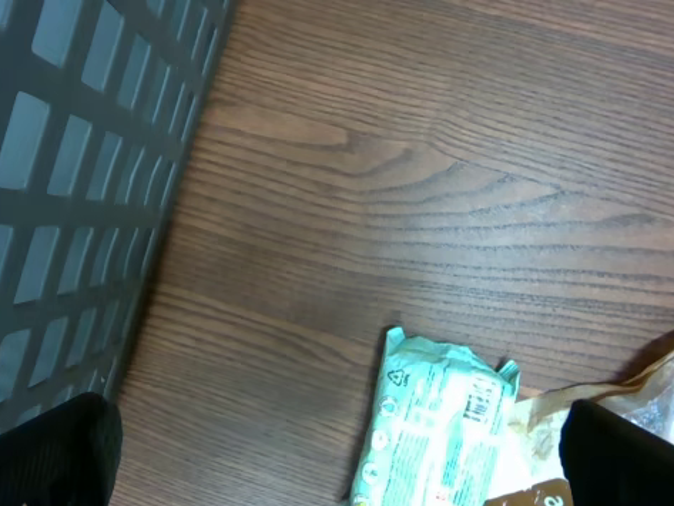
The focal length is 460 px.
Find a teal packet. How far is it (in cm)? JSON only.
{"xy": [443, 399], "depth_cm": 25.7}
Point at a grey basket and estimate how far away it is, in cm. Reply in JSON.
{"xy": [42, 93], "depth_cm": 13.0}
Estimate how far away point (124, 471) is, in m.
0.296
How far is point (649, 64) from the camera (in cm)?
26.8
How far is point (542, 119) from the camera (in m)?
0.273
